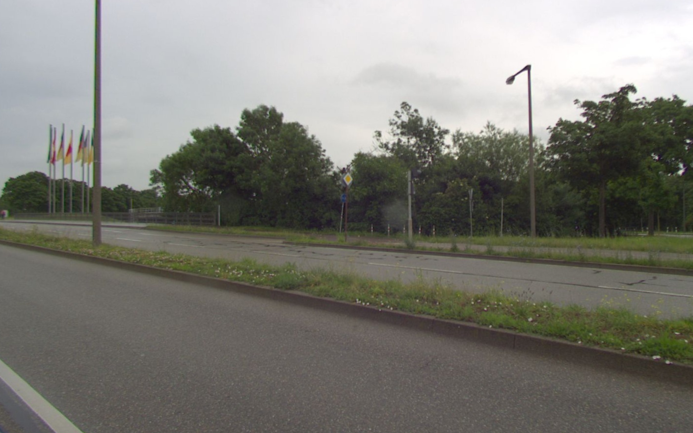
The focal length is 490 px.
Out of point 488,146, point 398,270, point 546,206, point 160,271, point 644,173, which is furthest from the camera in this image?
point 488,146

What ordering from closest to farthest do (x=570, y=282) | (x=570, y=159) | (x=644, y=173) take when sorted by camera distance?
1. (x=570, y=282)
2. (x=570, y=159)
3. (x=644, y=173)

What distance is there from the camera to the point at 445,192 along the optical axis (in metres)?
37.9

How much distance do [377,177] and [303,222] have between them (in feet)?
23.0

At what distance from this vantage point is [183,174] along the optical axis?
4313 cm

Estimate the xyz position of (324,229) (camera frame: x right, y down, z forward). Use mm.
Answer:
(-1878, 1053, 43011)

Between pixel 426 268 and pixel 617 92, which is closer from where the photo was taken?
pixel 426 268

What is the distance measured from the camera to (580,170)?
32526mm

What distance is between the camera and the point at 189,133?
42797 mm

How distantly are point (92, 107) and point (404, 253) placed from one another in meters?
10.9

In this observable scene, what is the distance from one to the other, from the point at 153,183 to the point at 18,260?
33.1 m

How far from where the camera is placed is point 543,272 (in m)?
11.1

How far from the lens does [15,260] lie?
14791mm

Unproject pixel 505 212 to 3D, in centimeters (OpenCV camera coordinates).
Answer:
(1172, -29, 3524)

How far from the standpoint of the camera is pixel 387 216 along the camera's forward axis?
1391 inches

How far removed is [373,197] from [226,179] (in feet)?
44.5

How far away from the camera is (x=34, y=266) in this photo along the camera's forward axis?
1326 centimetres

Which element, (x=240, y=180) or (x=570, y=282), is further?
(x=240, y=180)

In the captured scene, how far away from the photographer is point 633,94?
2974 centimetres

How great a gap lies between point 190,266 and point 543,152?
33.6 meters

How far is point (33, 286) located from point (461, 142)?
1374 inches

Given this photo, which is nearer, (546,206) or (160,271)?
(160,271)

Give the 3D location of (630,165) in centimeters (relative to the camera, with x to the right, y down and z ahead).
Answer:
(1873, -322, 3078)
